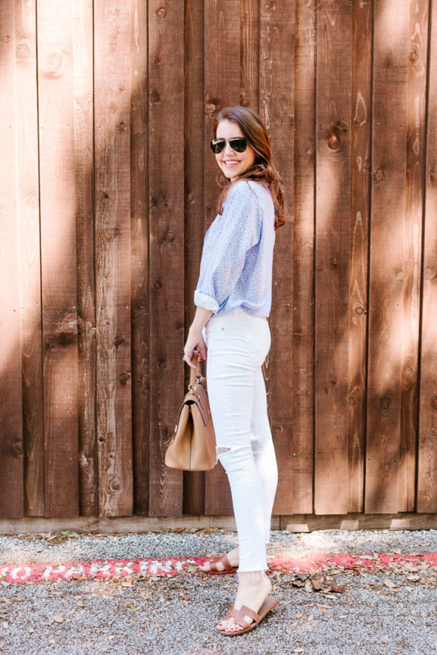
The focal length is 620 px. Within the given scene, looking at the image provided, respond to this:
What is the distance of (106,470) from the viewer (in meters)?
3.41

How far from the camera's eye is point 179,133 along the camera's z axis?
330 centimetres

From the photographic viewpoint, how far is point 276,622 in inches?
99.6

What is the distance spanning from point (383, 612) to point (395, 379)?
1289mm

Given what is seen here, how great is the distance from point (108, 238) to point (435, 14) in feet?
6.96

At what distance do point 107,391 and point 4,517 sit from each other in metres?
0.90

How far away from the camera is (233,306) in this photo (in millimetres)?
2396

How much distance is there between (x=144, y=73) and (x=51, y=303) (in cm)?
131

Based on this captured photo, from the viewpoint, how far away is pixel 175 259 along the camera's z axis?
3.35m

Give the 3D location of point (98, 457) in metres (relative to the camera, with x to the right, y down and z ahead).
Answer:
(-0.66, 0.71, 3.41)

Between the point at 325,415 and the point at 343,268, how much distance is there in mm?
821

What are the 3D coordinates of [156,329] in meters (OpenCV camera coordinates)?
(-0.34, 0.01, 3.37)

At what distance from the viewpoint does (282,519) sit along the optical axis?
3.54 m

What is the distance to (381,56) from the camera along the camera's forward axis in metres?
3.32

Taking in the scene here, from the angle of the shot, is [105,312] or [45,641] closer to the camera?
[45,641]

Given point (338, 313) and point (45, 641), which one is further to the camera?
point (338, 313)

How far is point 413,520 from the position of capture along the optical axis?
141 inches

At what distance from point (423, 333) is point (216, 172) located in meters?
1.44

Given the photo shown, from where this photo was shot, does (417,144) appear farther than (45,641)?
Yes

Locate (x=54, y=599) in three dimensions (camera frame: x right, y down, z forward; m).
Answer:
(-0.72, 1.19, 2.72)

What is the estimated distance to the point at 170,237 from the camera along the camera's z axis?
334 centimetres
